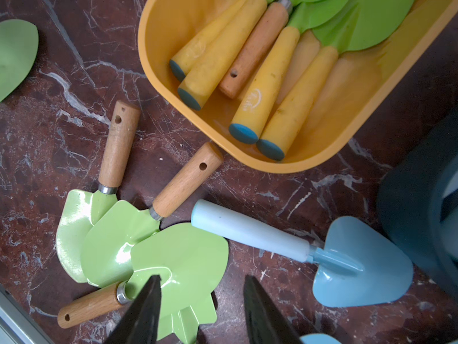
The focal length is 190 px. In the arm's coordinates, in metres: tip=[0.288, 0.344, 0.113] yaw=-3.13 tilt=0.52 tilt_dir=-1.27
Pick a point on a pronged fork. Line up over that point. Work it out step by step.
Pronged fork: pixel (188, 322)
Going straight down, the gripper lands at: (217, 235)
Offset right in the picture ≈ -0.031 m
Offset up in the picture ≈ -0.087 m
Picture right, in the arm's axes = (cos(yaw), sin(yaw)) = (cos(-3.13), sin(-3.13)) = (-1.000, -0.012)
Picture up, in the arm's axes = (-sin(yaw), cos(yaw)) = (0.012, -1.000)
Move = offset right * picture right + offset up * picture up = -0.031 * (-1.000, -0.012) + (-0.087) * (0.012, -1.000) = (0.030, 0.087) m
Target = tip + move = (0.288, 0.344) + (0.030, 0.087) = (0.318, 0.431) m
Length of the move = sqrt(0.030^2 + 0.087^2) = 0.092 m
Lined up before moving (within 0.02 m)? 0.092 >= 0.02, so no
